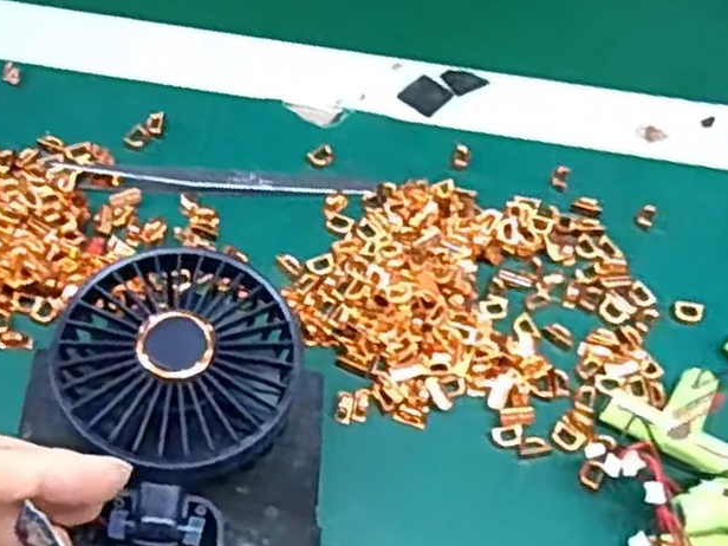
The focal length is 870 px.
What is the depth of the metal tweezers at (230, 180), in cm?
39.4
